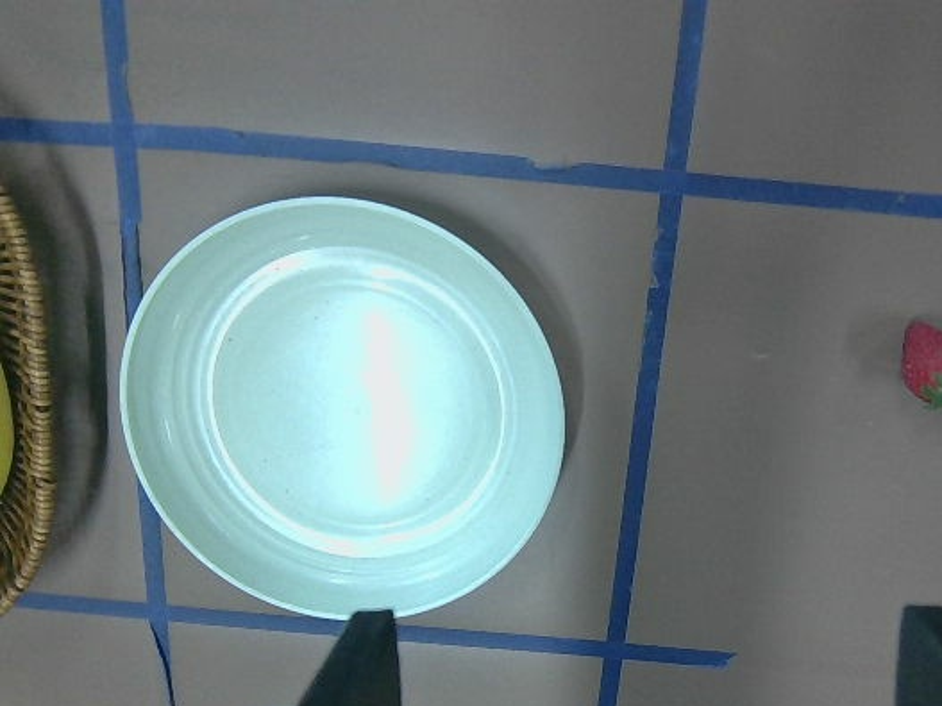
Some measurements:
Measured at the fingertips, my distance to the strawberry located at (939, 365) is 10.1in.
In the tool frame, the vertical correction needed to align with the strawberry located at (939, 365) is 0.9in up.
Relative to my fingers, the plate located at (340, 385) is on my left.
